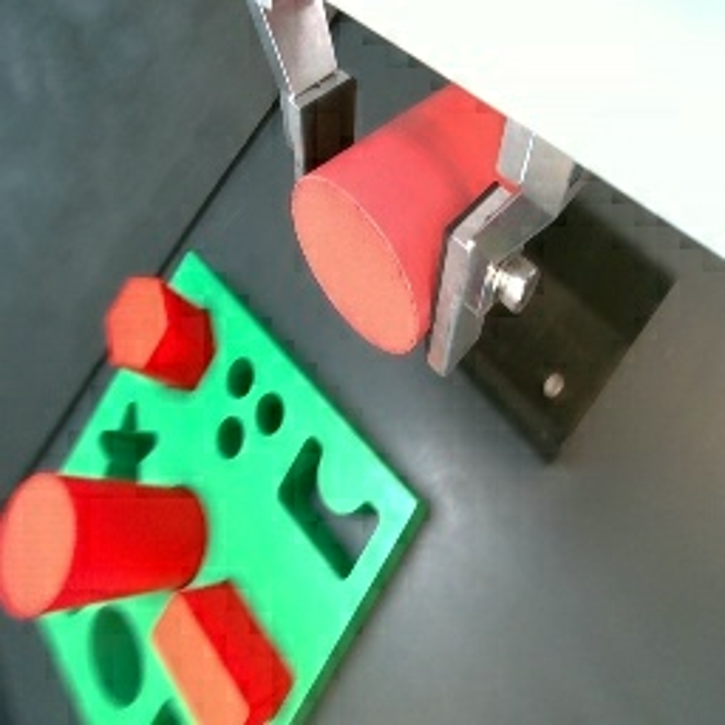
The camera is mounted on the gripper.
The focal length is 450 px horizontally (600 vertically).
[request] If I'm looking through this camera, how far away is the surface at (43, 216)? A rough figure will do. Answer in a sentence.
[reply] The scene depth at the surface at (43, 216) is 373 millimeters.
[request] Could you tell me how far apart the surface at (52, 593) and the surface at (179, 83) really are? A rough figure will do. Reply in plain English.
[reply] Straight-line distance, the surface at (52, 593) to the surface at (179, 83): 315 millimeters.
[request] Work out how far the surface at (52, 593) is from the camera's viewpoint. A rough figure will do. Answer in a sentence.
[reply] The surface at (52, 593) has a depth from the camera of 202 millimeters.
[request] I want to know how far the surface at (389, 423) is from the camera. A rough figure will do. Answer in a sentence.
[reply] Relative to the camera, the surface at (389, 423) sits at a depth of 322 millimeters.
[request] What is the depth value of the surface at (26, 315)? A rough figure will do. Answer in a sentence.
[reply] The camera's distance to the surface at (26, 315) comes out to 387 millimeters.
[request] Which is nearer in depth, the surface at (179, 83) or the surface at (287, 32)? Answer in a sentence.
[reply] For the surface at (179, 83) versus the surface at (287, 32), closer to the camera is the surface at (287, 32).
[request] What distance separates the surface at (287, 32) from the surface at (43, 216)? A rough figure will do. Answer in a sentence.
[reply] From the surface at (287, 32) to the surface at (43, 216) it is 345 millimeters.
